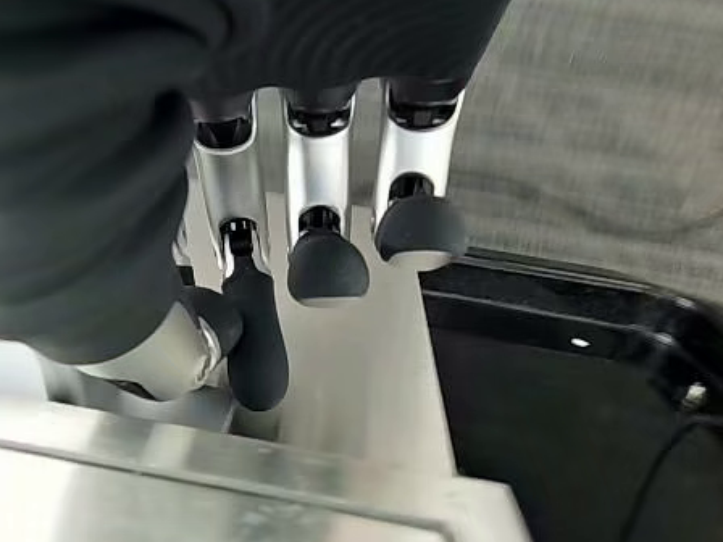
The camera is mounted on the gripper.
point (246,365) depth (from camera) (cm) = 12.4
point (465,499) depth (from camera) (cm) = 14.4
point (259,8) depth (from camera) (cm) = 6.7
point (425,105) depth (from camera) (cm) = 12.3
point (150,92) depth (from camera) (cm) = 5.5
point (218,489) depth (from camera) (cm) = 12.9
